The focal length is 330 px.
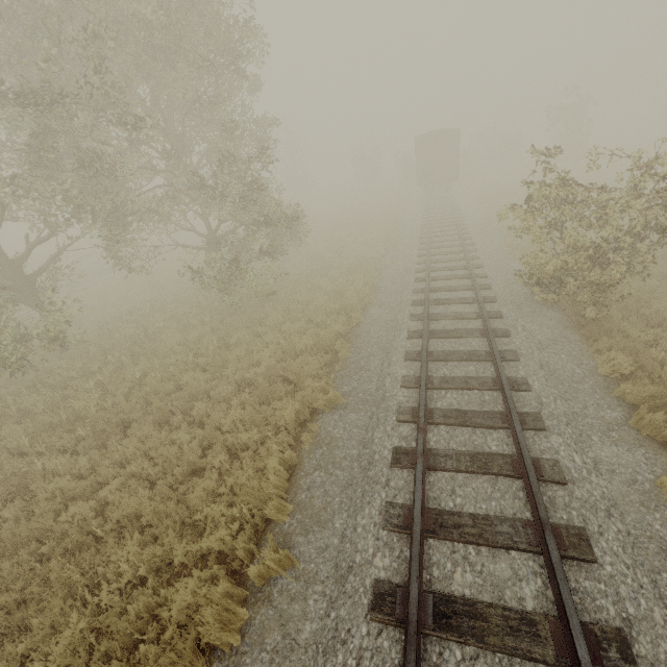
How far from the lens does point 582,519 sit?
169 inches

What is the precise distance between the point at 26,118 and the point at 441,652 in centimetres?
1315

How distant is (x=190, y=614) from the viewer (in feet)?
14.5

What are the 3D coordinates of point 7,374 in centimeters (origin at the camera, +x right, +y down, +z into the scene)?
(-1101, 139, 1127)

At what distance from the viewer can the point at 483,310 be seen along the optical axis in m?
9.18

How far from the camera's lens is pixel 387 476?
17.5 ft

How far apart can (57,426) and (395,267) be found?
1280 centimetres

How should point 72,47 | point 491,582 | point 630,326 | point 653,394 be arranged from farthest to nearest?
point 72,47 > point 630,326 > point 653,394 > point 491,582

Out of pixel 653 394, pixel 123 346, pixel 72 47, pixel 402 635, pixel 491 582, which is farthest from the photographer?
pixel 123 346

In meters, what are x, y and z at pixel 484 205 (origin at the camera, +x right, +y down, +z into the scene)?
(11.08, -9.39, 24.53)

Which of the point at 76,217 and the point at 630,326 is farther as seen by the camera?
the point at 76,217

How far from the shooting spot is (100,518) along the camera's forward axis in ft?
20.1

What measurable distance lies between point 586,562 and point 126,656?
5.73 m

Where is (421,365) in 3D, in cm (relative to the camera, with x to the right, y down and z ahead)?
(196, 71, 743)

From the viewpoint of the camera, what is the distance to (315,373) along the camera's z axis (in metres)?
9.05

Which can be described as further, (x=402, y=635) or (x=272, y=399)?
(x=272, y=399)

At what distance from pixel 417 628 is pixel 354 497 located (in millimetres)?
1929

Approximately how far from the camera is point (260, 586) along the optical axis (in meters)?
4.43

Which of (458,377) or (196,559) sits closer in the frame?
(196,559)

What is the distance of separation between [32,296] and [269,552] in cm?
1308

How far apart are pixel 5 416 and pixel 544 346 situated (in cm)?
1495
